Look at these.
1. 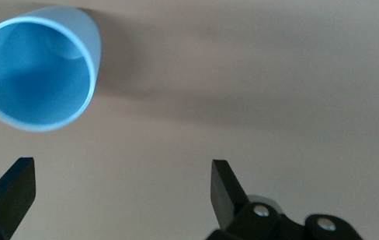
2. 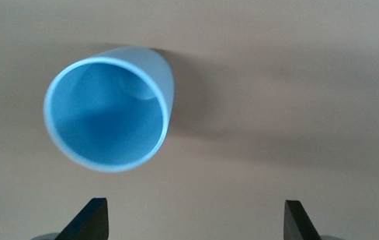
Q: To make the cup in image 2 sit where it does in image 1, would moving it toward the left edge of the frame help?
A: Yes
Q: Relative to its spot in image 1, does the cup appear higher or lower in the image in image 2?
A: Lower
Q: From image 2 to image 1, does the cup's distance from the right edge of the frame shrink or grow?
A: Grow
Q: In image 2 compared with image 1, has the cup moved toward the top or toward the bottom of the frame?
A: Toward the bottom
